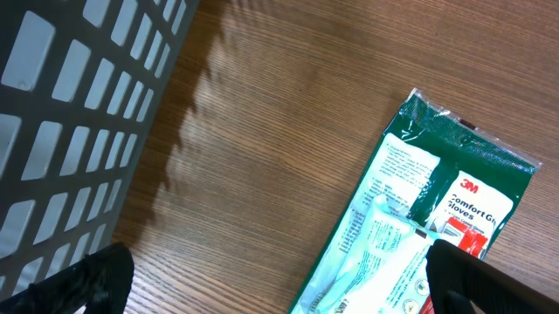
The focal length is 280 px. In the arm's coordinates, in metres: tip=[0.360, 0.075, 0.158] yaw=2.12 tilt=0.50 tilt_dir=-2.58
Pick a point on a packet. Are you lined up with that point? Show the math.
Packet: at (449, 175)
Spot straight below the gripper: (279, 201)
Offset right in the picture ~ 0.151 m
Offset up in the picture ~ 0.026 m
Picture right, in the arm's axes = (cos(yaw), sin(yaw)) = (cos(2.12), sin(2.12)) = (-0.522, 0.853)
Picture up, in the arm's axes = (-sin(yaw), cos(yaw)) = (-0.853, -0.522)
Move = offset right * picture right + offset up * picture up = 0.151 * (-0.522, 0.853) + 0.026 * (-0.853, -0.522) = (-0.101, 0.115) m
New position = tip + move = (0.360, 0.075) + (-0.101, 0.115) = (0.259, 0.190) m
Length of the move = sqrt((-0.101)**2 + 0.115**2) = 0.153 m
Lined up (within 0.02 m)? 0.153 >= 0.02, so no
